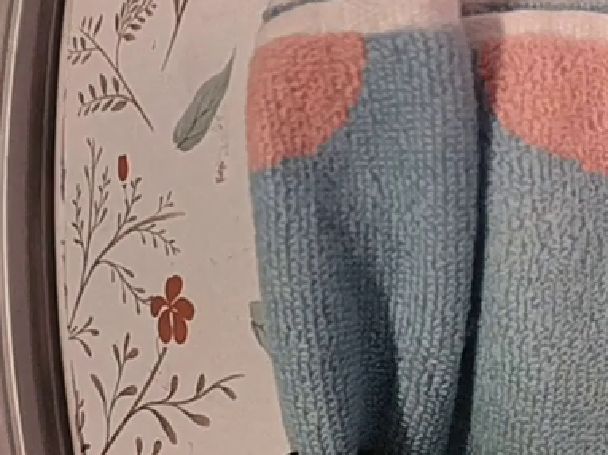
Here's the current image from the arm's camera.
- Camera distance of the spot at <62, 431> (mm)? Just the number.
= 201
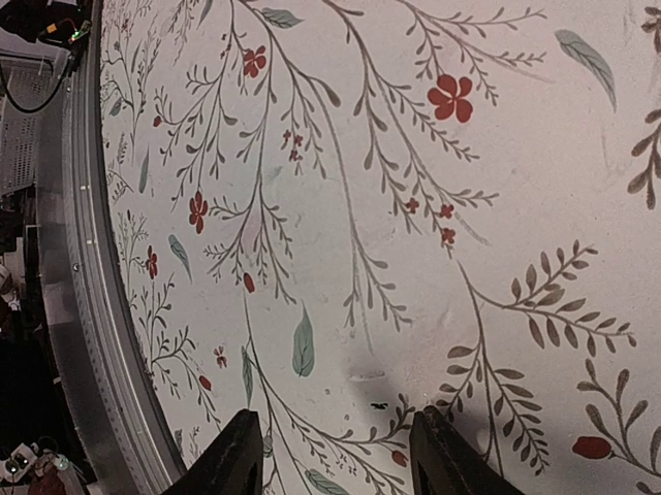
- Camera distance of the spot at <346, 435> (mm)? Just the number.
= 112
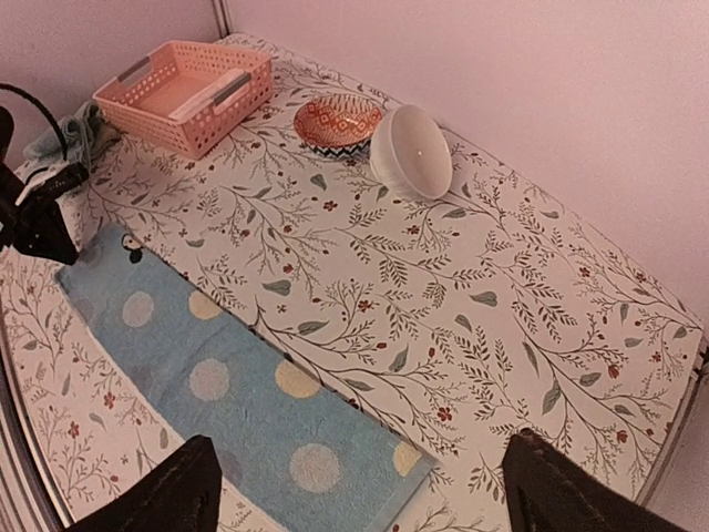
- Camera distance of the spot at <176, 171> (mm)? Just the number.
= 516
